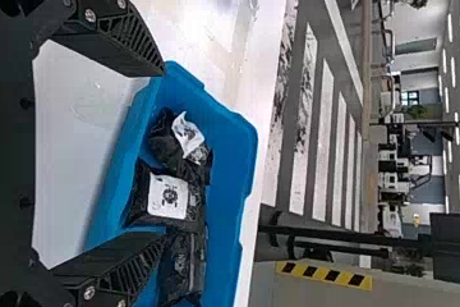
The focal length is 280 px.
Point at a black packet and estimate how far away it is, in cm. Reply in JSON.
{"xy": [191, 169], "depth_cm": 39.5}
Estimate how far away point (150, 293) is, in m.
0.380
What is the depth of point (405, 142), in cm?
934.1
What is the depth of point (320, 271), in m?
2.259
